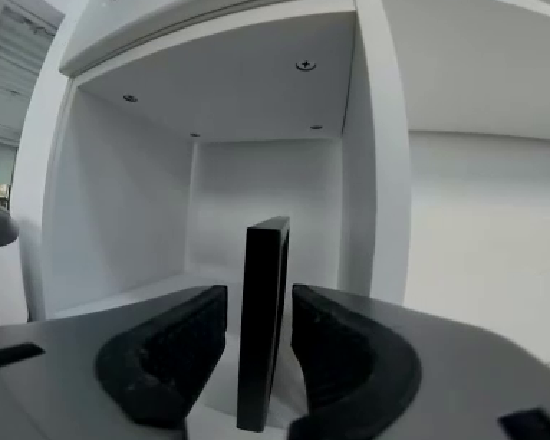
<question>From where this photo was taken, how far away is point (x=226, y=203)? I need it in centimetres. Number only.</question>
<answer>36.5</answer>
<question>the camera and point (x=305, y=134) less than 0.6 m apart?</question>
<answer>Yes</answer>
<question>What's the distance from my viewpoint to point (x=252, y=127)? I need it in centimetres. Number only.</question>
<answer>27.3</answer>
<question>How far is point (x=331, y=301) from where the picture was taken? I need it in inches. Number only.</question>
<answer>3.7</answer>
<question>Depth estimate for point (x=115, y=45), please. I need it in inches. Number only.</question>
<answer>4.6</answer>
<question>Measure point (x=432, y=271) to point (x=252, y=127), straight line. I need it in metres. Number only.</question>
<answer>0.345</answer>
